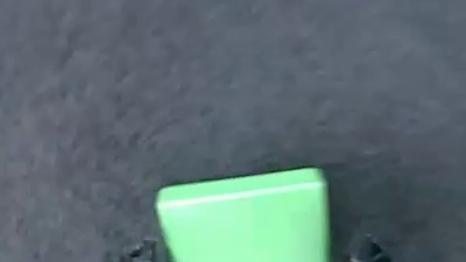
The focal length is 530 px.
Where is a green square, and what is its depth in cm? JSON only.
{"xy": [248, 246], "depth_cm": 11.8}
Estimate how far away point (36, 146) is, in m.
0.12
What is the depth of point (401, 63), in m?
0.11
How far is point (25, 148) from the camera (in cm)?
11.8
